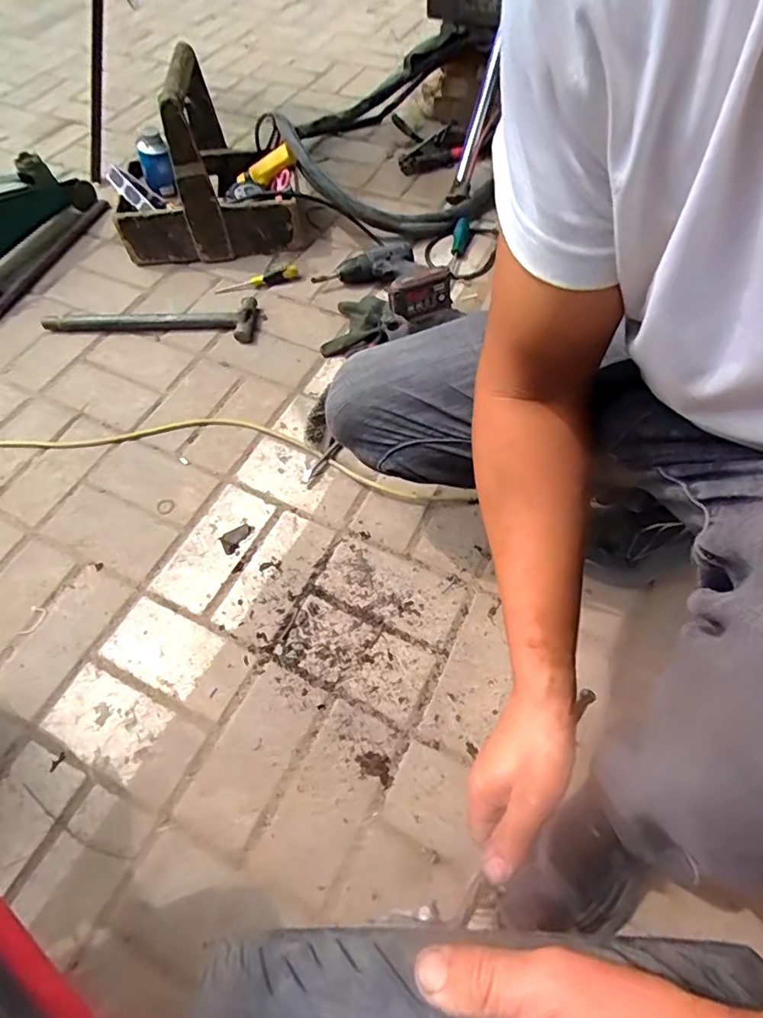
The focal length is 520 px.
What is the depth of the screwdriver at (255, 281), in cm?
102.2
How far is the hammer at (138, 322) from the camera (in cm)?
96.9
